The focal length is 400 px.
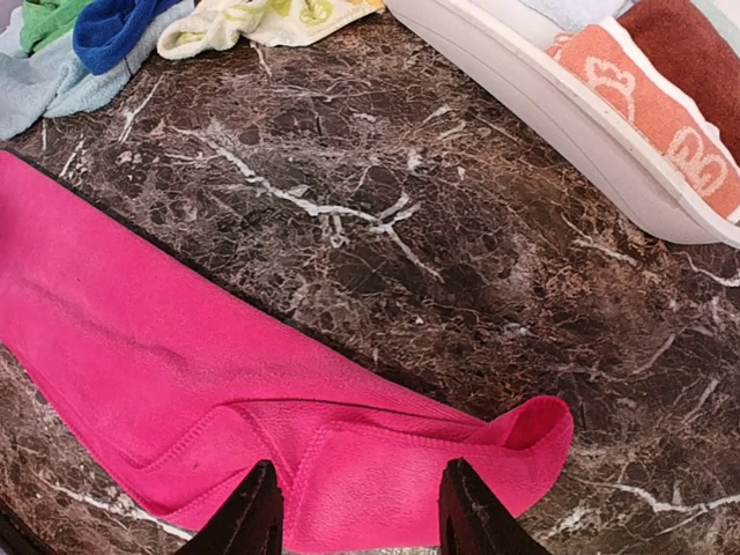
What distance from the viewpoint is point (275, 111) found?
0.26 meters

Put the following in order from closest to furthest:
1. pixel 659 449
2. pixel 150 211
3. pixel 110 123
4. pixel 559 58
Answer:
pixel 559 58 < pixel 659 449 < pixel 150 211 < pixel 110 123

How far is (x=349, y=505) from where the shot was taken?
6.77 inches

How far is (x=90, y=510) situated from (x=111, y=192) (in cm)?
24.3

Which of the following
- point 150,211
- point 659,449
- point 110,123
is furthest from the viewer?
point 110,123

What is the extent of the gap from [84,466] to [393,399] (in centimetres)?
23.0

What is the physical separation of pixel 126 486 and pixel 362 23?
380 mm

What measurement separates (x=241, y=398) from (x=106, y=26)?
1.134 ft

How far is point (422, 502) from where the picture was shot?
0.17 meters

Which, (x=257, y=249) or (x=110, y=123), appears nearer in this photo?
(x=257, y=249)

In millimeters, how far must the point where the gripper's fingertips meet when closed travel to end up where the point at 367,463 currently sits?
91

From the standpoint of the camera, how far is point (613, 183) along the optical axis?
0.628 ft

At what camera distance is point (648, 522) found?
174 mm

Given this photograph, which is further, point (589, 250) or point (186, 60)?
point (186, 60)

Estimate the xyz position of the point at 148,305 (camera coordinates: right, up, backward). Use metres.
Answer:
(-0.135, -0.018, -0.230)

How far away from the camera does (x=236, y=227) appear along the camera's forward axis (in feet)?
0.80

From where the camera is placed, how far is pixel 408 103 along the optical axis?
0.823 feet

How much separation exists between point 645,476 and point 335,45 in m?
0.37

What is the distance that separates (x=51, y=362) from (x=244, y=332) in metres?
0.17

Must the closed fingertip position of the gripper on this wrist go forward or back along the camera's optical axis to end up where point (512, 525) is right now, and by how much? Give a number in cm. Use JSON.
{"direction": "back", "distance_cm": 3.2}

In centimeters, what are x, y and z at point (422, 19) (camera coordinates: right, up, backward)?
(4.2, 17.3, -22.3)

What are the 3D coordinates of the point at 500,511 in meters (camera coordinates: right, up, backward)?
(0.028, -0.047, -0.066)

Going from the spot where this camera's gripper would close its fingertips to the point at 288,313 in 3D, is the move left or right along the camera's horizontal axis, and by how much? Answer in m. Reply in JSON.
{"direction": "left", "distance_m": 0.042}

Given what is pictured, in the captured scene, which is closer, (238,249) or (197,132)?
(238,249)

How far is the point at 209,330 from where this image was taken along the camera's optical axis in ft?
0.73

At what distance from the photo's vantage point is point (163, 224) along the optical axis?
0.819 ft

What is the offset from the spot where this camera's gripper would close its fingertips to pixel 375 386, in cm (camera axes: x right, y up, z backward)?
(0.8, -0.3, -10.4)
